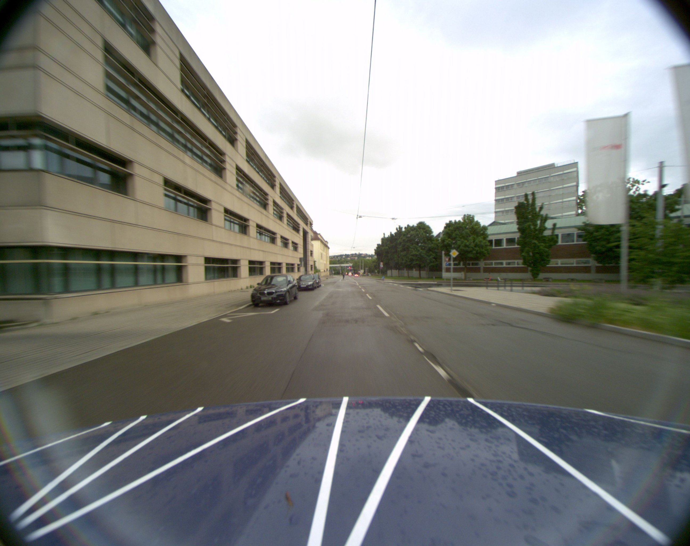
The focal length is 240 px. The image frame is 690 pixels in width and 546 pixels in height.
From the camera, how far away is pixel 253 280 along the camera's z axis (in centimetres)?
2558

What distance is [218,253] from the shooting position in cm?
1872

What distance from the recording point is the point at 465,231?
39794mm

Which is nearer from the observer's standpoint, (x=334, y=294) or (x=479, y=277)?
(x=334, y=294)

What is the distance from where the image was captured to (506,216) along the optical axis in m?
67.7

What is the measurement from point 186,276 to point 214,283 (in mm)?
3132

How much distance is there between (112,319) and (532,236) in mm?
43933

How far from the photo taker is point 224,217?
67.3 feet

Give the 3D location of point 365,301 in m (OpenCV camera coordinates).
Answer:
(1.03, 1.36, 13.02)

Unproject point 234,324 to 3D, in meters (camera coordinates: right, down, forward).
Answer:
(-3.91, 1.69, 8.44)

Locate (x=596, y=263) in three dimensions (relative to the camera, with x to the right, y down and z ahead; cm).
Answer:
(3545, -177, 3427)

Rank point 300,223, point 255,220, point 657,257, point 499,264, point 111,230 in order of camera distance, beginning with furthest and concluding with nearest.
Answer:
point 300,223, point 499,264, point 255,220, point 657,257, point 111,230

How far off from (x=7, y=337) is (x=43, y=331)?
2.18 ft

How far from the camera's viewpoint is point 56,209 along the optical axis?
8.28 m

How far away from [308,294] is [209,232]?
850 cm

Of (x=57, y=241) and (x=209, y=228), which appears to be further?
(x=209, y=228)

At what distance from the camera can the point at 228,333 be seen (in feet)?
23.6

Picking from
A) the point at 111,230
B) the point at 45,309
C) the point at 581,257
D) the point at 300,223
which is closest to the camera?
the point at 45,309

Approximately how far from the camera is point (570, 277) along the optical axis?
3206 centimetres

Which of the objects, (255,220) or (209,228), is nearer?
(209,228)

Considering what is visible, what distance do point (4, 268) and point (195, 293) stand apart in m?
7.75

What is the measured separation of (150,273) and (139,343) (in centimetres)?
877

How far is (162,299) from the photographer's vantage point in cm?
1300
